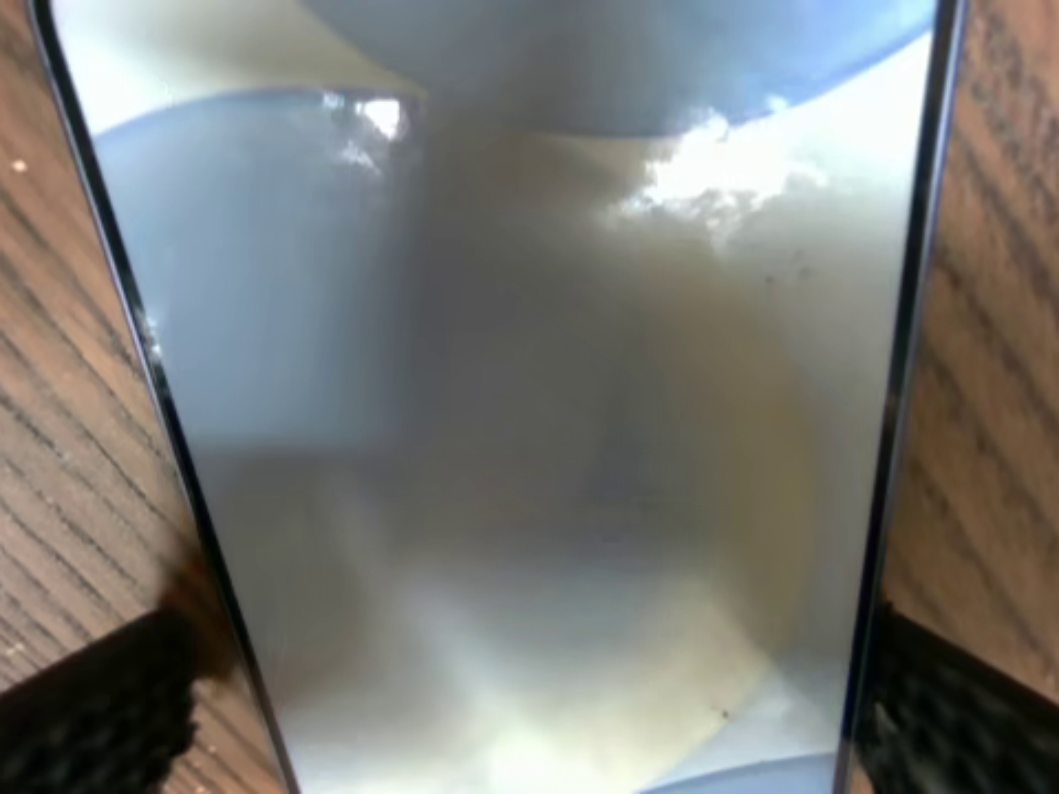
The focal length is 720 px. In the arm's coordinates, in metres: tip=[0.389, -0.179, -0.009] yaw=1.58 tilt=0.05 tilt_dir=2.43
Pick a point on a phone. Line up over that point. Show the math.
Phone: at (515, 232)
Spot straight below the gripper: (493, 651)
Gap right in the picture ~ 0.003 m
Gap up in the picture ~ 0.055 m
Picture right, in the arm's axes = (cos(yaw), sin(yaw)) = (cos(1.58), sin(1.58)) = (-0.009, 1.000)
Picture up, in the arm's axes = (-sin(yaw), cos(yaw)) = (-1.000, -0.009)
Move = gap right * picture right + gap up * picture up = 0.003 * (-0.009, 1.000) + 0.055 * (-1.000, -0.009) = (-0.055, 0.003) m
New position = tip + move = (0.389, -0.179) + (-0.055, 0.003) = (0.334, -0.176) m
Length of the move = sqrt((-0.055)**2 + 0.003**2) = 0.055 m
Lined up before moving (within 0.02 m)? 0.055 >= 0.02, so no
